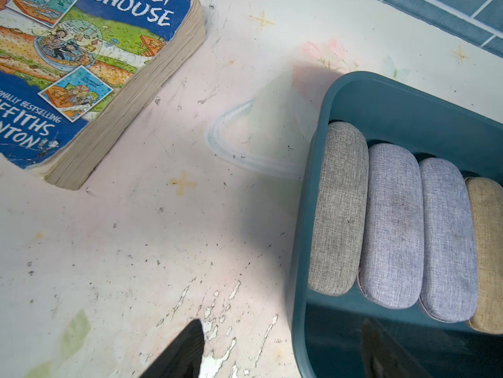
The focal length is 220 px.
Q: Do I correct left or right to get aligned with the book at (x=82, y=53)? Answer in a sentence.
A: To bring the tool in line with the book at (x=82, y=53), nudge it left.
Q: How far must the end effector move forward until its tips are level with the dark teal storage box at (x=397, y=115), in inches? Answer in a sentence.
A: The fingertips would come level with the dark teal storage box at (x=397, y=115) after a forward move of 6.8 in.
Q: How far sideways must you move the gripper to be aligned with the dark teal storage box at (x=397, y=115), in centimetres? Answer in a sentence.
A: The left/right gap between the gripper fingers and the dark teal storage box at (x=397, y=115) measures 11.9 cm right.
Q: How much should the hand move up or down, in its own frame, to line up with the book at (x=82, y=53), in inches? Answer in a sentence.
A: The TCP, moving up or down in the end effector's frame to center on the book at (x=82, y=53), needs to go 4.2 in up.
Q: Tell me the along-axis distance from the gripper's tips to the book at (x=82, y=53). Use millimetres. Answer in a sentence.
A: The forward distance from the fingertips along the approach axis to the book at (x=82, y=53) is 149 mm.
